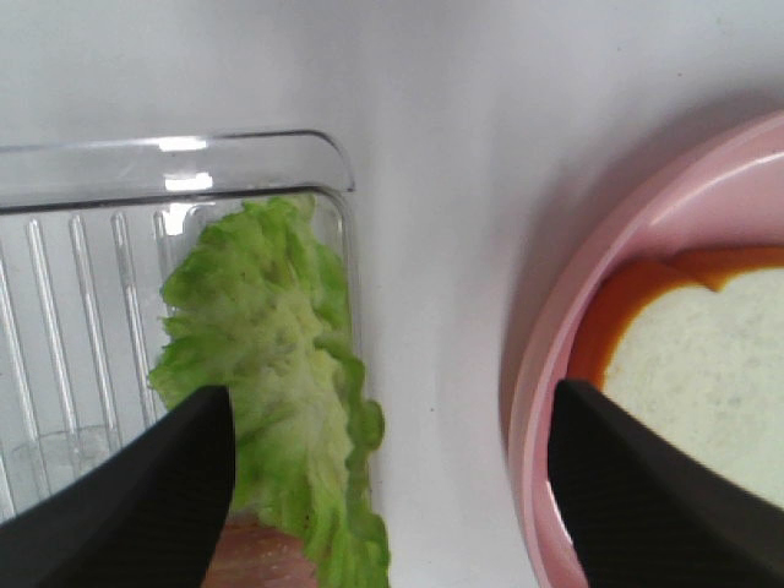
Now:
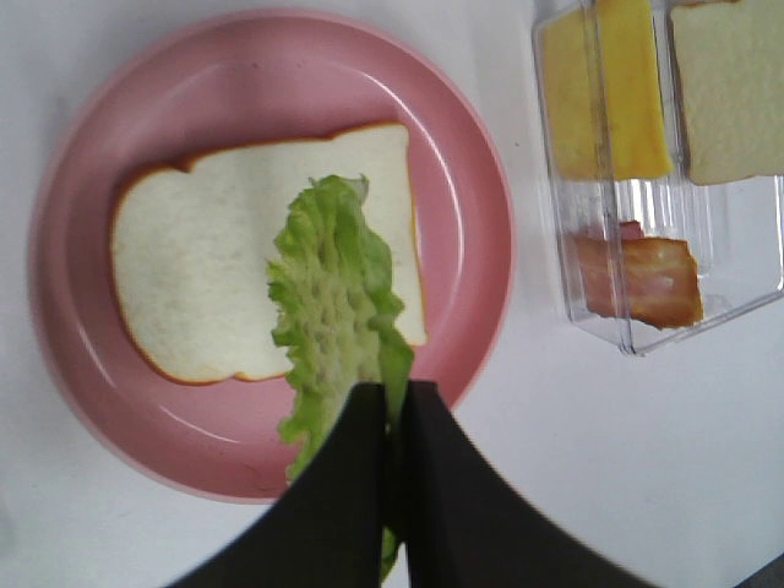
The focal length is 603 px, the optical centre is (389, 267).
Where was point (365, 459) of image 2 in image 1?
on the gripper
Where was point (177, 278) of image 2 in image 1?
[662, 418]
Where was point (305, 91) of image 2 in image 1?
out of view
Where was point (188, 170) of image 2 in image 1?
[715, 289]
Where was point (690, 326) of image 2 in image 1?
out of view
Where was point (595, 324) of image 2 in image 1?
out of view
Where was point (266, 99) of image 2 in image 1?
out of view
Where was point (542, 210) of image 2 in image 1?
out of view
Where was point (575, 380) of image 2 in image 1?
out of view
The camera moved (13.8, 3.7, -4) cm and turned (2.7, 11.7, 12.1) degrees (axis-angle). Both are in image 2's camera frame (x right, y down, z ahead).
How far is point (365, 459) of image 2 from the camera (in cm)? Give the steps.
In image 1: it moves with the camera, so can't triangulate
Depth ≈ 8.7 cm
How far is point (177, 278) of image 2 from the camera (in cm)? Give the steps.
In image 1: (662, 418)
Lens distortion: small
With the camera's turn undone = (662, 418) rotated by (-2.7, -11.7, -12.1) degrees = (553, 392)
Shift in x = 553 − 177 = 376 px
Pixels from centre = 553 − 389 = 164 px
Depth = (focal length × move right − pixels from centre × move ahead) ÷ shift = (603 × 13.8 − 164 × (-4)) ÷ 376 = (8321.4 − (-656)) ÷ 376 = 8977.4 ÷ 376 = 23.9 cm
